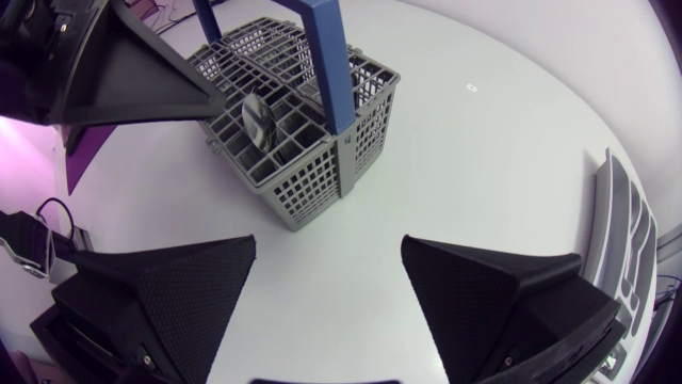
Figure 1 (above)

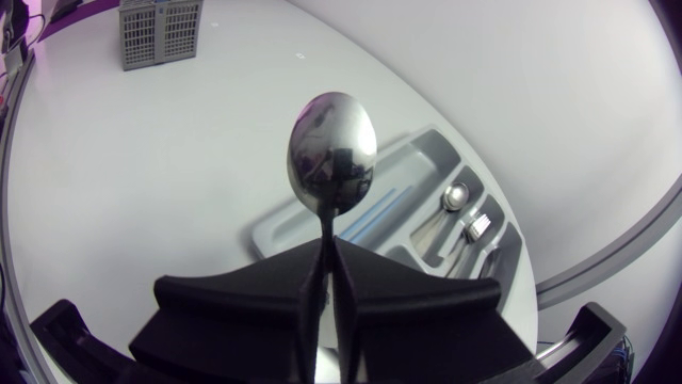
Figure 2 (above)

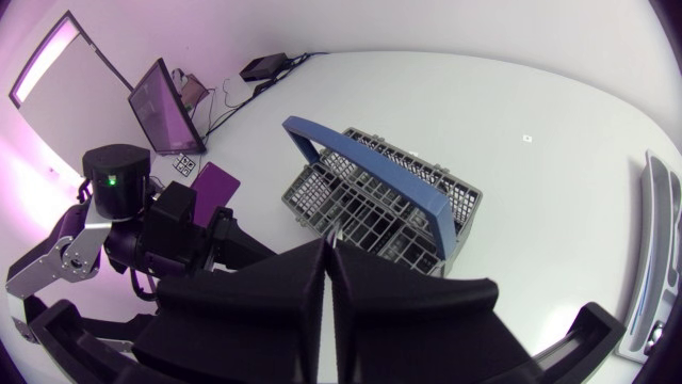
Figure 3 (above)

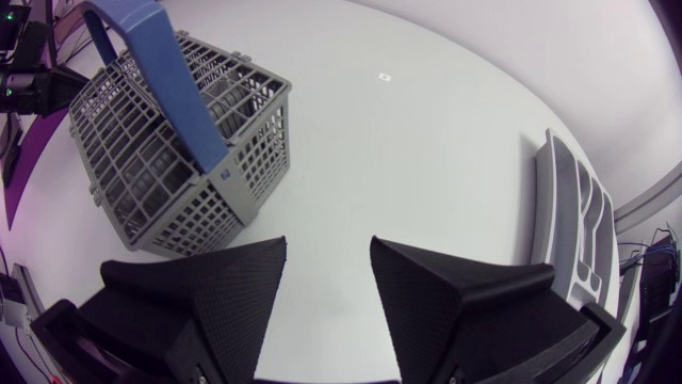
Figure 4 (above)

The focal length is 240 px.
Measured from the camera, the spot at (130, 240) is 9.6 cm away.
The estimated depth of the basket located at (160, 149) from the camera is 12.3 cm.
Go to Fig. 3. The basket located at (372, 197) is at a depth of 27.3 cm.
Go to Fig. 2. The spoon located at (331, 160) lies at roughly 7.7 cm from the camera.
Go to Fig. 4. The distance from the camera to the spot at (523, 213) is 26.9 cm.
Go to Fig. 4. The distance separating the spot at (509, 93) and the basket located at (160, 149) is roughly 59.3 cm.
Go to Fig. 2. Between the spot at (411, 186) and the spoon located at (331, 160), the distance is 31.4 cm.
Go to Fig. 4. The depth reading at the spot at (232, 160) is 14.2 cm.
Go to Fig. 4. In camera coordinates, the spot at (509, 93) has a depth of 39.9 cm.
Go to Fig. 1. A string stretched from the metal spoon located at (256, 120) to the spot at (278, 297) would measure 17.6 cm.
